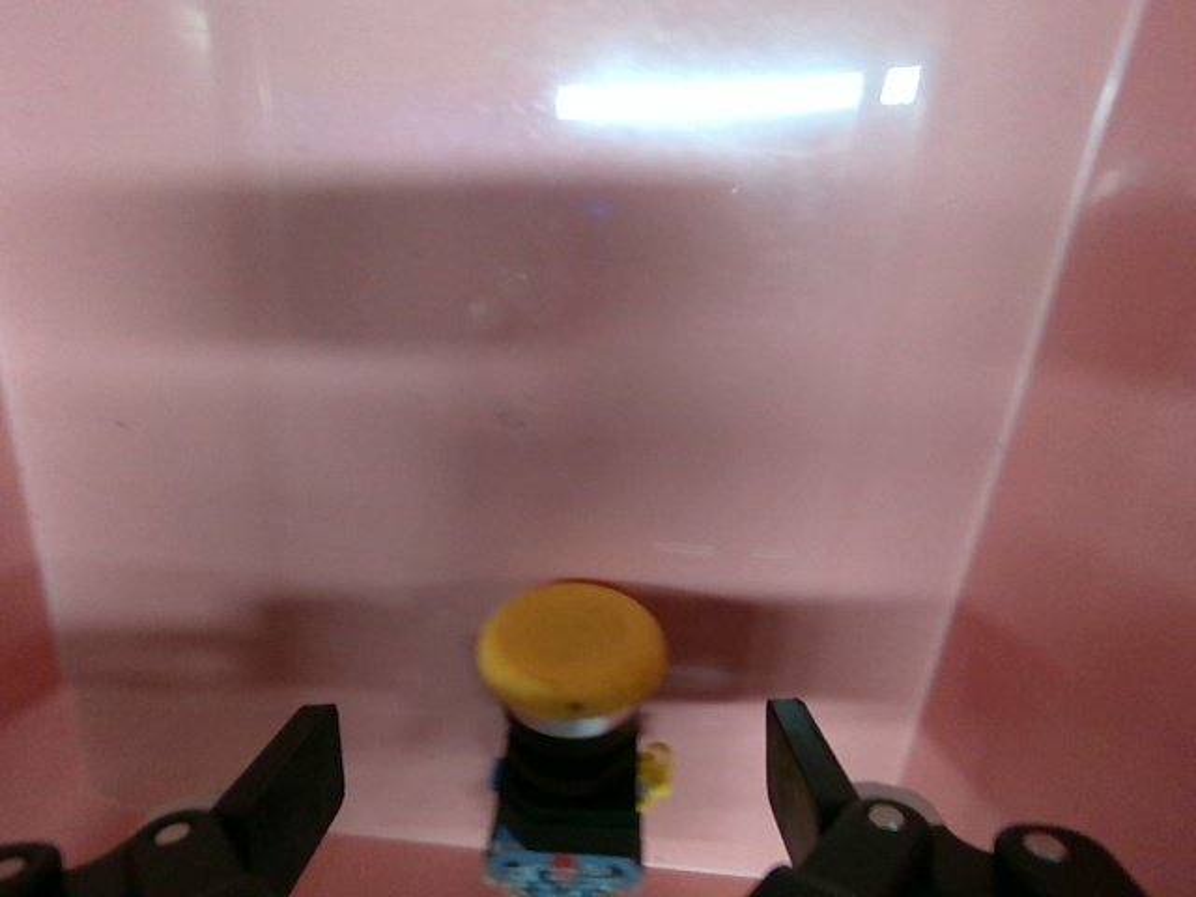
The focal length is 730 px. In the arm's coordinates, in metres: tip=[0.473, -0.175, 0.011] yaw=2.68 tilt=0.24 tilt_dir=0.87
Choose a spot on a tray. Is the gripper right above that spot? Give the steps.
Tray: at (563, 339)
Where the gripper would land: (555, 714)
Error right in the image ≈ 0.003 m
Error up in the image ≈ 0.082 m
Image right, in the arm's axes = (cos(yaw), sin(yaw)) = (cos(2.68), sin(2.68)) = (-0.895, 0.445)
Image up, in the arm's axes = (-sin(yaw), cos(yaw)) = (-0.445, -0.895)
Move = error right * image right + error up * image up = 0.003 * (-0.895, 0.445) + 0.082 * (-0.445, -0.895) = (-0.039, -0.072) m
New position = tip + move = (0.473, -0.175) + (-0.039, -0.072) = (0.434, -0.247) m
Distance to move = sqrt((-0.039)^2 + (-0.072)^2) = 0.082 m
Lined up (within 0.02 m)? 0.082 >= 0.02, so no
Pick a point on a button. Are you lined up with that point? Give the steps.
Button: at (569, 656)
Where the gripper would land: (555, 714)
Error right in the image ≈ 0.004 m
Error up in the image ≈ 0.019 m
Image right, in the arm's axes = (cos(yaw), sin(yaw)) = (cos(2.68), sin(2.68)) = (-0.895, 0.445)
Image up, in the arm's axes = (-sin(yaw), cos(yaw)) = (-0.445, -0.895)
Move = error right * image right + error up * image up = 0.004 * (-0.895, 0.445) + 0.019 * (-0.445, -0.895) = (-0.012, -0.015) m
New position = tip + move = (0.473, -0.175) + (-0.012, -0.015) = (0.461, -0.190) m
Distance to move = sqrt((-0.012)^2 + (-0.015)^2) = 0.019 m
Lined up (within 0.02 m)? 0.019 < 0.02, so yes
